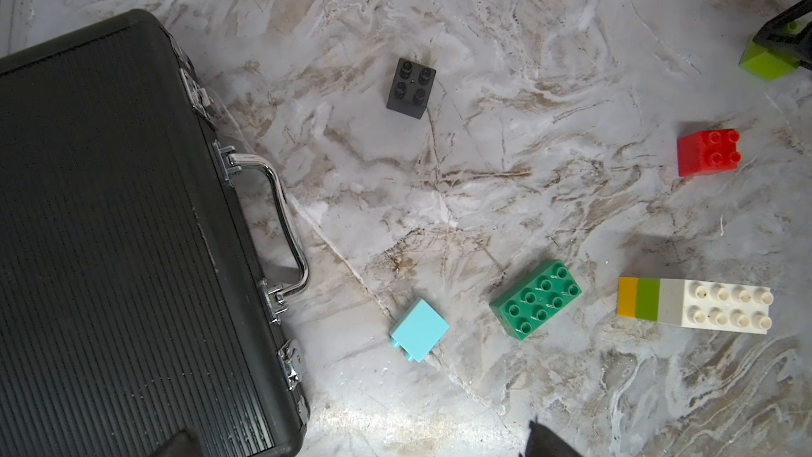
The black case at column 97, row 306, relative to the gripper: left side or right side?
Left

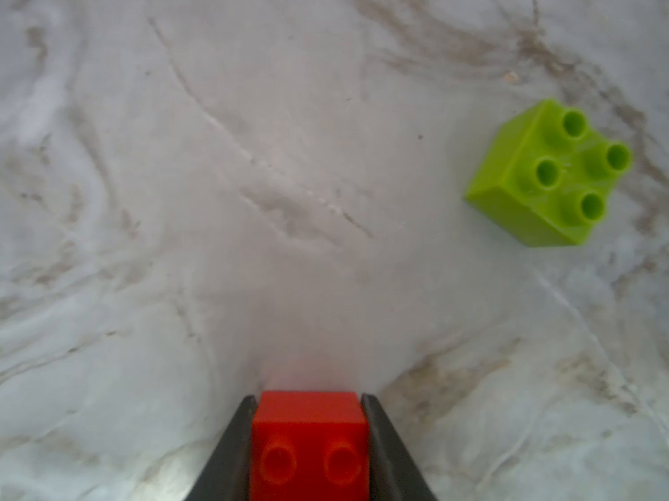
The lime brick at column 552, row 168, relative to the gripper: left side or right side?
Right

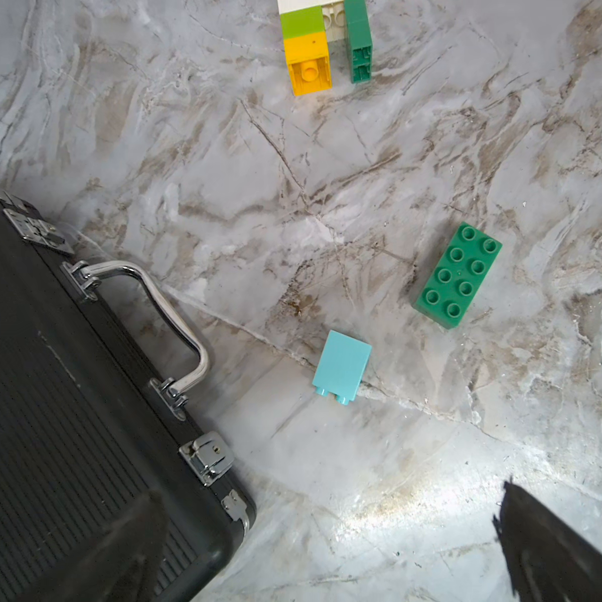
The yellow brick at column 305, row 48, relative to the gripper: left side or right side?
Left

